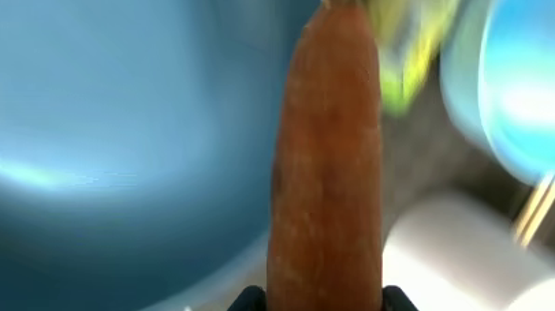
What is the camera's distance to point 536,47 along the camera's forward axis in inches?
7.48

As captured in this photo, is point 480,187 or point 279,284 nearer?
point 279,284

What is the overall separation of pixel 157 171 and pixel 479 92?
0.469 feet

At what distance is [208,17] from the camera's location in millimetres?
186

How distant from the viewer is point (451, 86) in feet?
0.712

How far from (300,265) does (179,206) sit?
0.410ft

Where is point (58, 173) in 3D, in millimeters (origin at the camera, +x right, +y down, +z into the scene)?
(-88, 7, 186)

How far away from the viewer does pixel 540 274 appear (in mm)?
188

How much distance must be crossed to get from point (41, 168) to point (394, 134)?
0.165 metres

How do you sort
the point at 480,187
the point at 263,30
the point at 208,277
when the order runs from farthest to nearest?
1. the point at 480,187
2. the point at 263,30
3. the point at 208,277

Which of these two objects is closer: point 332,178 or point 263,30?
point 332,178

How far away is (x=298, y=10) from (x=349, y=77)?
111 mm

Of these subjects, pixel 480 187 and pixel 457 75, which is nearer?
pixel 457 75

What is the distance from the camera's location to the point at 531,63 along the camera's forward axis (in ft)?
0.631

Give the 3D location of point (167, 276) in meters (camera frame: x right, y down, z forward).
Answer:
(-0.041, 0.046, 0.172)

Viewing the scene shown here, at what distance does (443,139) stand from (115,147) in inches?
6.68

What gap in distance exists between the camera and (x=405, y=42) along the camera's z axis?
0.643ft

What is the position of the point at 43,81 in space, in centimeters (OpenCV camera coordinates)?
(-8.9, -2.8, 17.6)

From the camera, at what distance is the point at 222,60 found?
0.191 meters

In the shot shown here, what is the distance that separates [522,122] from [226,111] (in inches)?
5.76

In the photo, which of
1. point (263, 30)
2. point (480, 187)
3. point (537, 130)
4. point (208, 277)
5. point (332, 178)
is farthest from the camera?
point (480, 187)

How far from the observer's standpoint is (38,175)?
0.184 meters

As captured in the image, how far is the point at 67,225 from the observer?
0.603 feet
